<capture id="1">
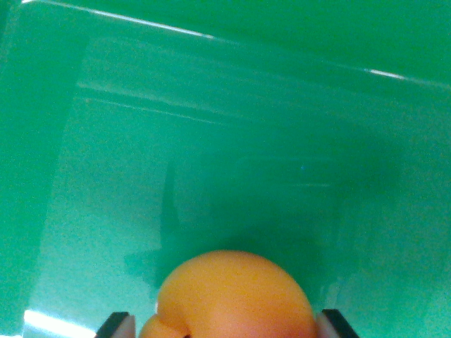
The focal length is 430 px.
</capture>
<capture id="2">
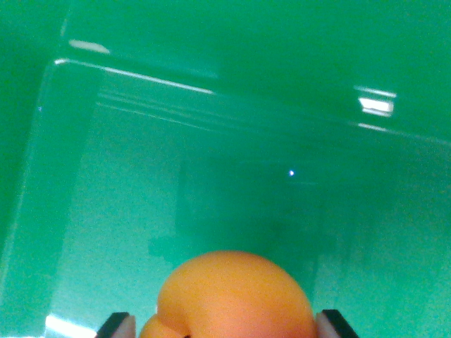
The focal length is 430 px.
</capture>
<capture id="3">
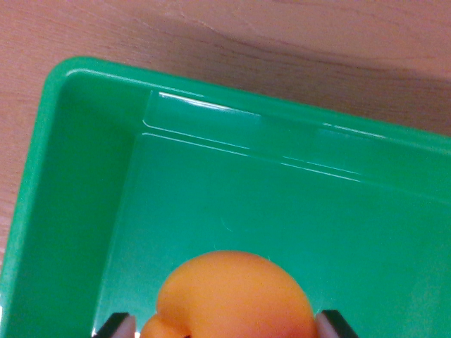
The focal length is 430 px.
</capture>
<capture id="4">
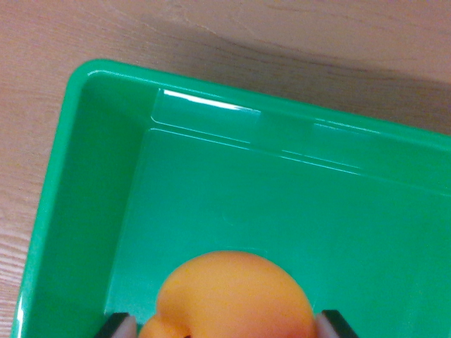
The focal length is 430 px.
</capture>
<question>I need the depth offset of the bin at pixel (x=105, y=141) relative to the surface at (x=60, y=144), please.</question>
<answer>0.052 meters</answer>
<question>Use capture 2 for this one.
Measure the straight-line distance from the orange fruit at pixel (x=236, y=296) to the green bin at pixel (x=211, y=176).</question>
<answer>0.086 meters</answer>
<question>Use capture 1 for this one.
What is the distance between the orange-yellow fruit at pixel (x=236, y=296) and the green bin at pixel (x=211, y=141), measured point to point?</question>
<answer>0.066 meters</answer>
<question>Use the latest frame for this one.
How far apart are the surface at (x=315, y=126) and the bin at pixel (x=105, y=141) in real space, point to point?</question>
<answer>0.172 meters</answer>
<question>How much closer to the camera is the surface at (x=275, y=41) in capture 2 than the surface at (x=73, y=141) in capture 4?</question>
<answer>0.156 meters</answer>
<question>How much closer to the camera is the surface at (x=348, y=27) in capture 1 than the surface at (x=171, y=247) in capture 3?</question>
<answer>0.243 meters</answer>
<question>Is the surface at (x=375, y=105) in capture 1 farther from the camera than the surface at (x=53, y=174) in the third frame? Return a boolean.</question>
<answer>false</answer>
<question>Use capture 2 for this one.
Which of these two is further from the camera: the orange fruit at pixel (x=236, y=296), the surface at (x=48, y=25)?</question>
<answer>the surface at (x=48, y=25)</answer>
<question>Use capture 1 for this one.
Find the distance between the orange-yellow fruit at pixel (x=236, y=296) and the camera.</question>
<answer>0.130 meters</answer>
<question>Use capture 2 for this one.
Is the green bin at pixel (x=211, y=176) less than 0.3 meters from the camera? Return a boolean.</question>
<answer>true</answer>
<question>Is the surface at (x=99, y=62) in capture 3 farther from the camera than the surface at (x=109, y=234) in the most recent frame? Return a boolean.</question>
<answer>false</answer>
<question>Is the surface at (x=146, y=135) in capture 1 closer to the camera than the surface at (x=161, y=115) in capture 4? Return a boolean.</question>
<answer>true</answer>
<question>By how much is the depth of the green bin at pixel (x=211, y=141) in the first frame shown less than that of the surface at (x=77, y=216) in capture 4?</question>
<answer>0.176 meters</answer>
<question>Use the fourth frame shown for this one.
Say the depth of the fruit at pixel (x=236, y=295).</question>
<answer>0.130 meters</answer>
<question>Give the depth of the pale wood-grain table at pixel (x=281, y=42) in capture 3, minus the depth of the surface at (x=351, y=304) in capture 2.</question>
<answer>0.194 meters</answer>
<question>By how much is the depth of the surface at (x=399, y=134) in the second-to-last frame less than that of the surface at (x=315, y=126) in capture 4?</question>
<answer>0.059 meters</answer>
